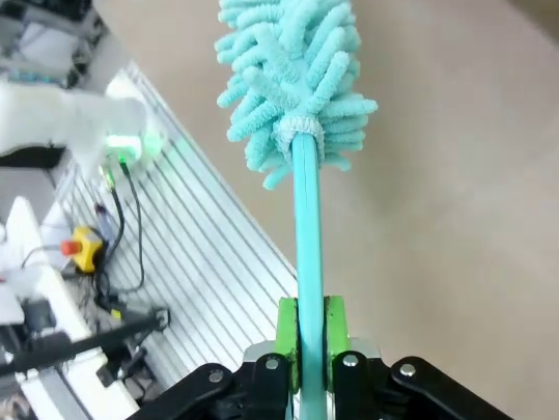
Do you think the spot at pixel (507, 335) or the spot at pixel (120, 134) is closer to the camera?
The spot at pixel (507, 335)
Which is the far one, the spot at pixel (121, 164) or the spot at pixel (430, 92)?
The spot at pixel (121, 164)
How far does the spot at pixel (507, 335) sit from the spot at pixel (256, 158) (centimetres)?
35.3 cm
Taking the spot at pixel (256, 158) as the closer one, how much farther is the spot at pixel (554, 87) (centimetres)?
14.3 cm
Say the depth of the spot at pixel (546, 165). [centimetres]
32.0 cm
